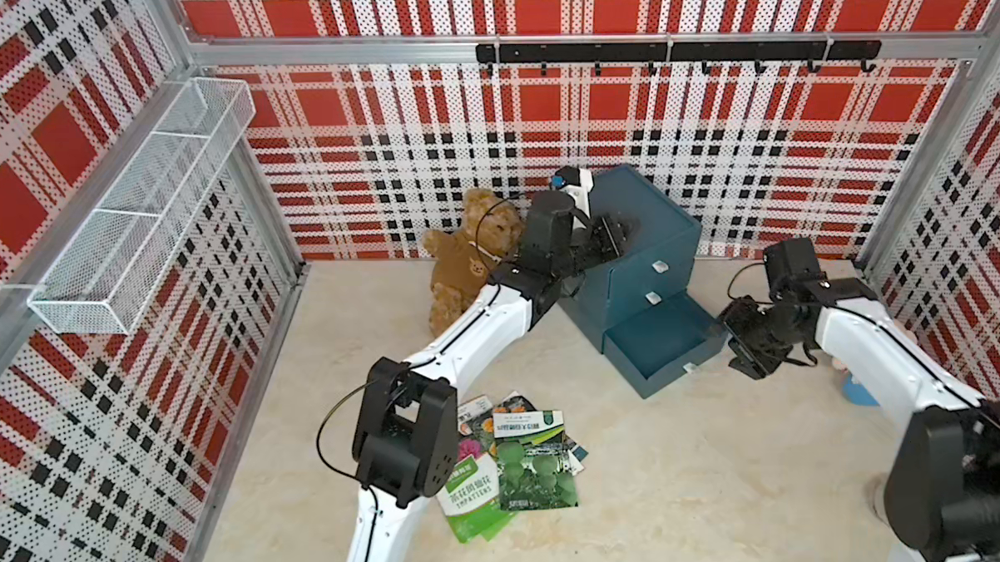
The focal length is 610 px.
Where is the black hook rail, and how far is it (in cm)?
(867, 52), 90.9 cm
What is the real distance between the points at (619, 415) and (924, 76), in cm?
73.4
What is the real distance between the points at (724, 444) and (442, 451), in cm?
54.1
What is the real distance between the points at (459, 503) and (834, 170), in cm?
88.2
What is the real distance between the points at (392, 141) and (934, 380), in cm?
90.2
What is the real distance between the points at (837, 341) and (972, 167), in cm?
57.4
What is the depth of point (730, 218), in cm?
122.8
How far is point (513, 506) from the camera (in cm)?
88.6
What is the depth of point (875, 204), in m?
1.176
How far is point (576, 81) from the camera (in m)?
0.988
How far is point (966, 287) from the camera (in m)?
1.002
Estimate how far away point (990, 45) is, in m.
0.901
